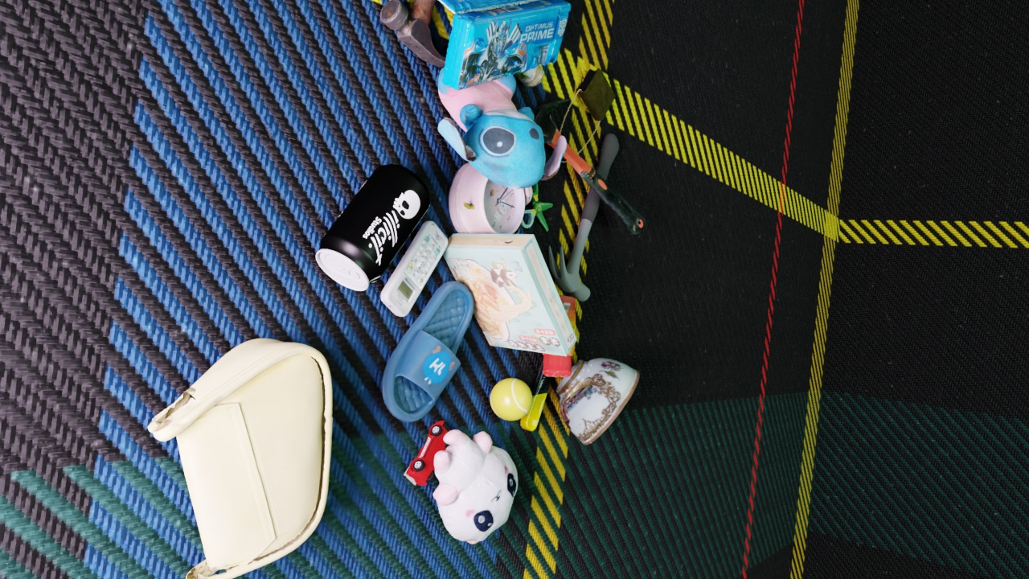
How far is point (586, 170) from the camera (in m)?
1.244
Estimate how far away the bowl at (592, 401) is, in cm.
127.1
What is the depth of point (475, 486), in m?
0.986
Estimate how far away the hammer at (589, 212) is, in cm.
130.7
